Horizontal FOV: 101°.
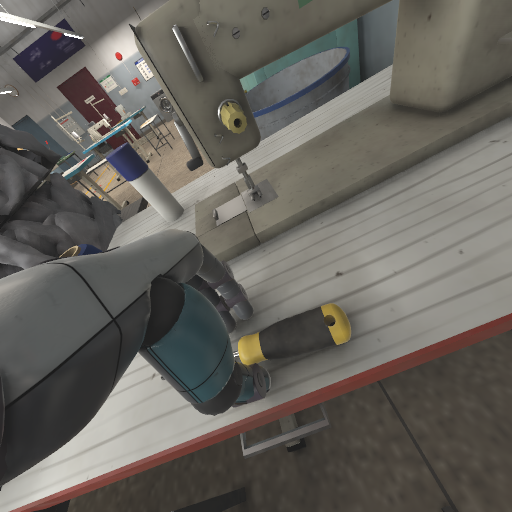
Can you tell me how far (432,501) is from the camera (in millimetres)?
552

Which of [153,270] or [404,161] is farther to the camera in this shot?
[404,161]

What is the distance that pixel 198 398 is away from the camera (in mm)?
101

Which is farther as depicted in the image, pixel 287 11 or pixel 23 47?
pixel 23 47

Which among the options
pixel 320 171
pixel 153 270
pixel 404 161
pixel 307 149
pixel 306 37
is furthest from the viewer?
pixel 307 149

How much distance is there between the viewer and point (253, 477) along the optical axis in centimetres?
72.7

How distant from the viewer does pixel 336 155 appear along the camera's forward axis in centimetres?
32.4

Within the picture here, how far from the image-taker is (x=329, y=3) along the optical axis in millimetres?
191

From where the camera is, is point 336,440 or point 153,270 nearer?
point 153,270

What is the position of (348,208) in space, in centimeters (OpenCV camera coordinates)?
(12.2, -6.3, 27.5)

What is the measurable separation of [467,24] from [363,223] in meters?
0.223

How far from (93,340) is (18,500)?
0.339 meters

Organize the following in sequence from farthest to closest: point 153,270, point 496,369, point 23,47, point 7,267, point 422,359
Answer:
point 23,47 > point 496,369 > point 7,267 > point 422,359 > point 153,270

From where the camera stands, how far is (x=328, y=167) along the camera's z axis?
31.3 centimetres

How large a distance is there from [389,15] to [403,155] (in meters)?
1.342

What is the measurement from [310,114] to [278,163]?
0.249 m

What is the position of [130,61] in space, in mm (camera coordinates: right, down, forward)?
(-3998, -6196, 6658)

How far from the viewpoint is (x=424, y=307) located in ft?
0.565

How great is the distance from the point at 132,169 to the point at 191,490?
1.102 metres

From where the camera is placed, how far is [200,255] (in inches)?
5.60

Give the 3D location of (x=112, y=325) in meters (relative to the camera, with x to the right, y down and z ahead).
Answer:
(-0.046, 0.022, 0.066)

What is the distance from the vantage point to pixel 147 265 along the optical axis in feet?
0.299

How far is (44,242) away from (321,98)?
0.869 metres
